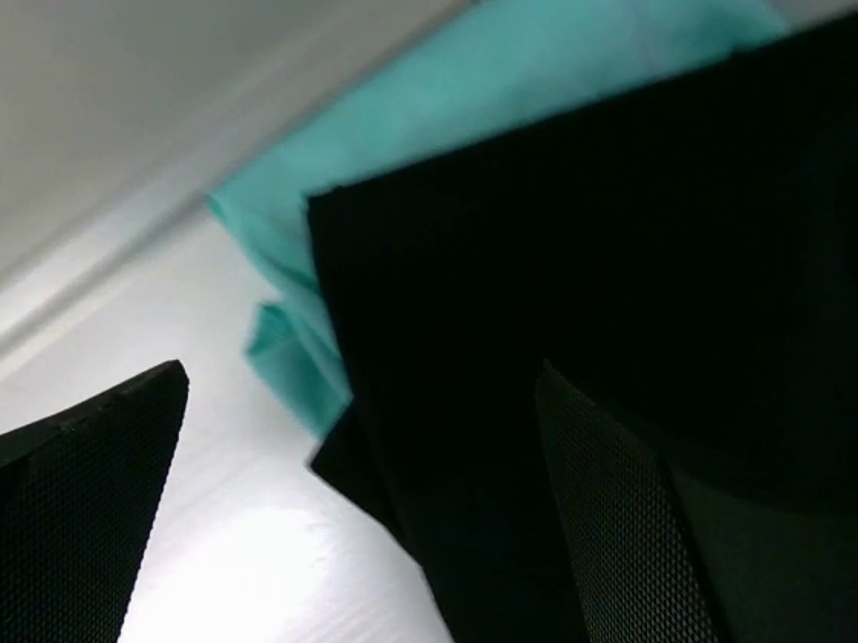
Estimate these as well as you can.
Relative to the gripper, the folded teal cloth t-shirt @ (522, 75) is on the right.
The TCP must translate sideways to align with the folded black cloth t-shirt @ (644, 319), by 0.09 metres to the right.
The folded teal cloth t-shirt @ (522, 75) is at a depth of 0.21 metres.
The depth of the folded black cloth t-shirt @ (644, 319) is 0.19 metres.
